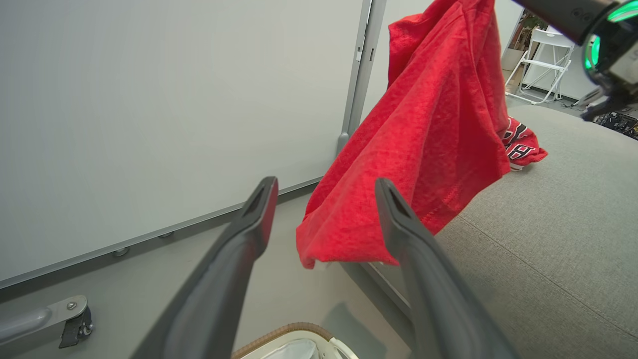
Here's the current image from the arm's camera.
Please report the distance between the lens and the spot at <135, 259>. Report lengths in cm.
about 59.8 cm
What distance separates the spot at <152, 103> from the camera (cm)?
about 45.0 cm
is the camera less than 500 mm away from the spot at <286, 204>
no
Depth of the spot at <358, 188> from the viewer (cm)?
about 14.8 cm
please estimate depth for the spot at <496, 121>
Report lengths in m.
about 0.164 m
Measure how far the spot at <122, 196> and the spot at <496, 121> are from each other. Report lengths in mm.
about 642 mm
